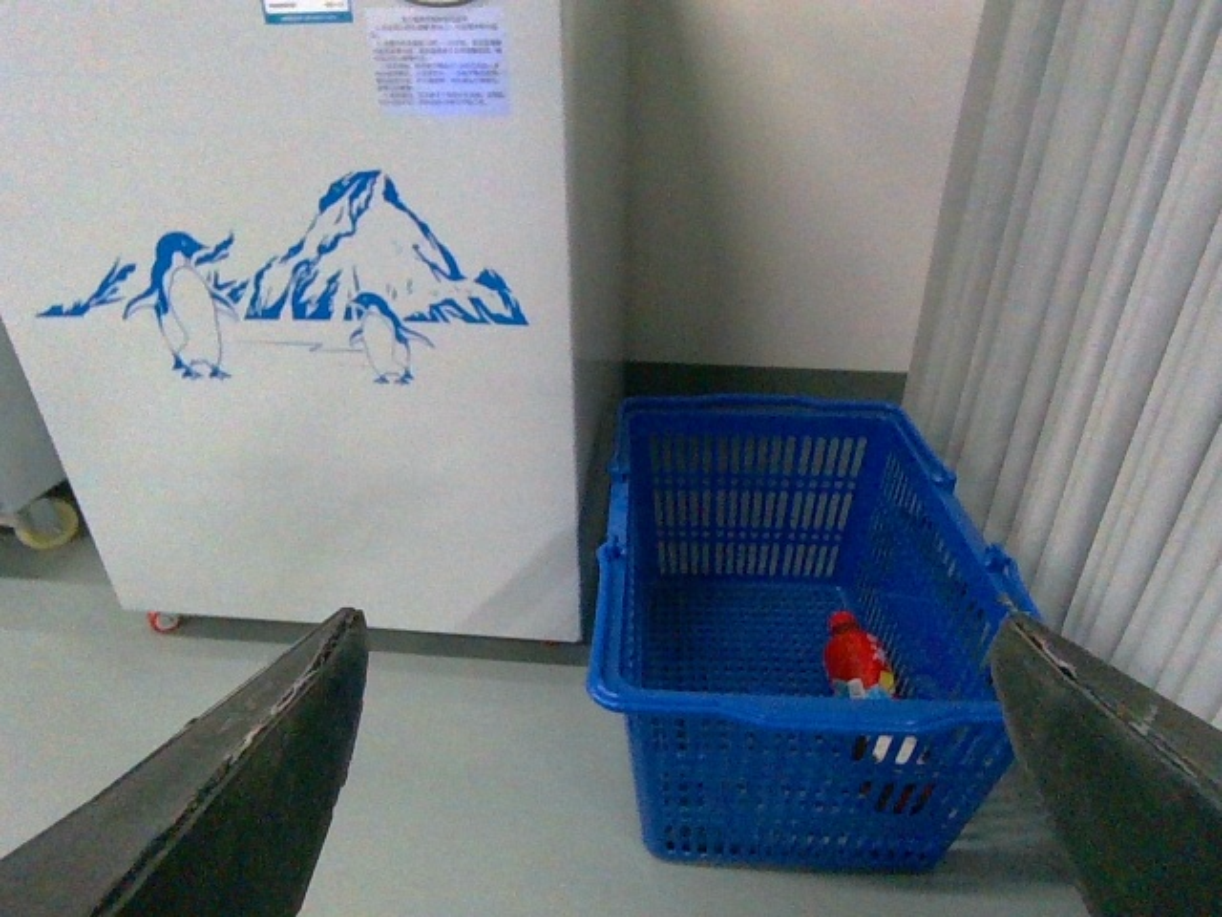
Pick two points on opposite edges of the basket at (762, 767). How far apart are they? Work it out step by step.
True size ≈ 47.0 cm
Edge pixels: (791, 868), (835, 402)
Apparent size = √((835 − 791)² + (868 − 402)²) = 468 px
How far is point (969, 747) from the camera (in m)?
0.540
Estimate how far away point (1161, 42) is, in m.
0.538
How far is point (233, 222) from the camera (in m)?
0.601
